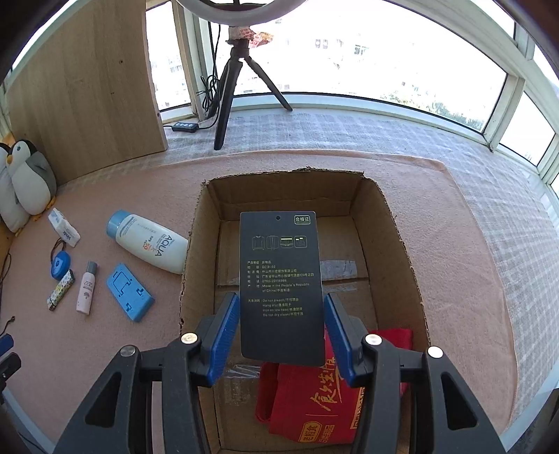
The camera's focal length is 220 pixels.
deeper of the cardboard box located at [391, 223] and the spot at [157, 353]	The cardboard box located at [391, 223]
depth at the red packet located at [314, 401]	11.1 centimetres
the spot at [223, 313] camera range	9.4 centimetres
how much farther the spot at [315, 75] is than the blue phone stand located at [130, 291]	18.4 centimetres
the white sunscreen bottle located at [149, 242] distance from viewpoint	20.4 centimetres
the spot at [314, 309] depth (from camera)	11.4 centimetres
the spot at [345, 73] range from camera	36.9 centimetres
